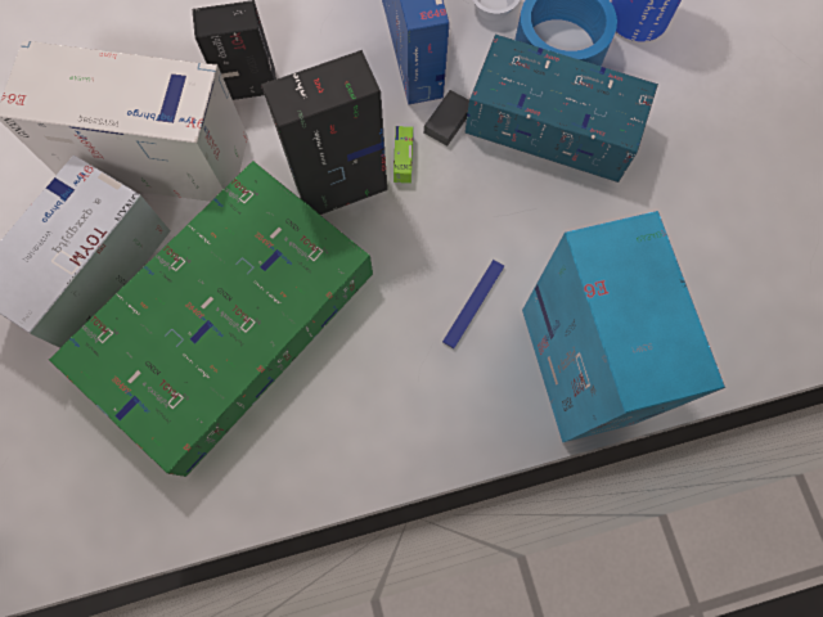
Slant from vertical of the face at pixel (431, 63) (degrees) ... 0
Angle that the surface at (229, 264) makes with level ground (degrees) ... 0
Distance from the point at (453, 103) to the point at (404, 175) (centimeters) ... 10
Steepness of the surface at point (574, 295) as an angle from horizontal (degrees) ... 90
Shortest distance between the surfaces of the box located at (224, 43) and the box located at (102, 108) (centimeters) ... 4
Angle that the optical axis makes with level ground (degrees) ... 73
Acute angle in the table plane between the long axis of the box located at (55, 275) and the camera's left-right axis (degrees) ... 58
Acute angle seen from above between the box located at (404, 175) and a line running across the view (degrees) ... 88
